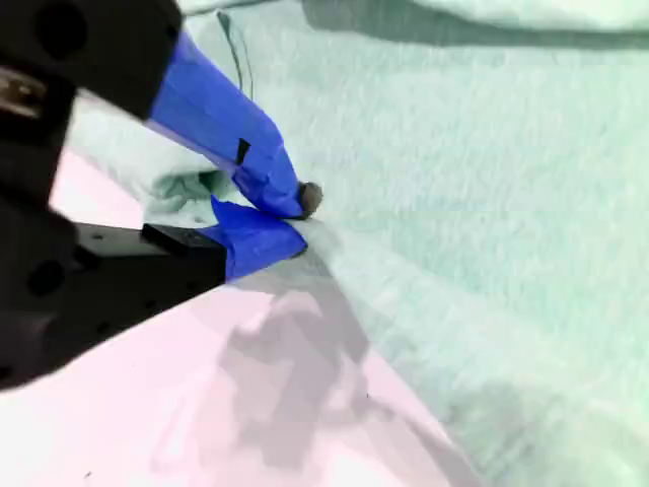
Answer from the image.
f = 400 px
Give me the range from the camera to the spot at (x=545, y=184). Answer in inches.

Roughly 4.1 in.

Distance of the spot at (x=409, y=109) from the lens (inches)?

Roughly 5.0 in.

What's the distance from my viewpoint to the spot at (x=570, y=181) (inches)?

Roughly 4.0 in.

the depth at the spot at (x=406, y=115) (inches)?

Roughly 5.0 in.

Give me the depth of the spot at (x=442, y=201). Answer in inches.

Roughly 4.6 in.

Could you estimate how far the spot at (x=404, y=226) is from the camera (inches)?

Roughly 4.9 in.

I need to know if the spot at (x=456, y=146) is closer than 10 in to the camera. Return a boolean.

True

